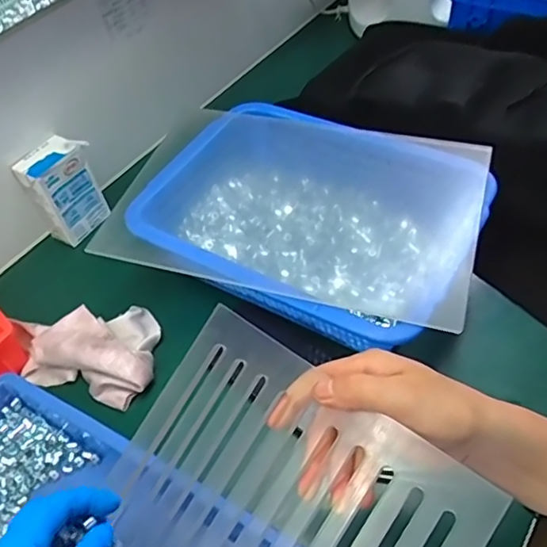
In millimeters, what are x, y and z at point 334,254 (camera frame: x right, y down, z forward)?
(64, -20, 585)

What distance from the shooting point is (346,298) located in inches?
21.30

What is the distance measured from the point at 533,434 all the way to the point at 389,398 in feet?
0.337

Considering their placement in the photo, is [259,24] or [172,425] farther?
[259,24]

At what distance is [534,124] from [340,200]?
0.214 m

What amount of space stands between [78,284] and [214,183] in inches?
8.96

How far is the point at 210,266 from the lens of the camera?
0.489m

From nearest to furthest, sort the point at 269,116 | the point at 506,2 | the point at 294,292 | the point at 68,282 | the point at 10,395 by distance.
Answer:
the point at 294,292, the point at 10,395, the point at 269,116, the point at 68,282, the point at 506,2

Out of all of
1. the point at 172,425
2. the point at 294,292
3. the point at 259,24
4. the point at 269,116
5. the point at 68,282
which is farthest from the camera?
the point at 259,24

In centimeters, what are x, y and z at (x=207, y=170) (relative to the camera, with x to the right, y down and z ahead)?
(-7.4, -11.5, 62.8)

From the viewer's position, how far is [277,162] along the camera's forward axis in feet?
2.114

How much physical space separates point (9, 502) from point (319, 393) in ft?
0.993

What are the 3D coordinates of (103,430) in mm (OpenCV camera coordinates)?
(-139, 129, 458)

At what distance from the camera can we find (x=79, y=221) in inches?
25.69

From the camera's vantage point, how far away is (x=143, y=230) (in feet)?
1.722

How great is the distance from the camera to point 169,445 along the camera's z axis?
42.4 cm

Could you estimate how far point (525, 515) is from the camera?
379 millimetres

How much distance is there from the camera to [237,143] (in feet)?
2.123

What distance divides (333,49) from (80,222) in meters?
0.533

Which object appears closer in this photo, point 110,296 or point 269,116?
point 269,116

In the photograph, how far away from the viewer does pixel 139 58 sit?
0.679m

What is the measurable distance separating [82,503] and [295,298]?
21.7 cm

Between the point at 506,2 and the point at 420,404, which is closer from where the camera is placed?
the point at 420,404
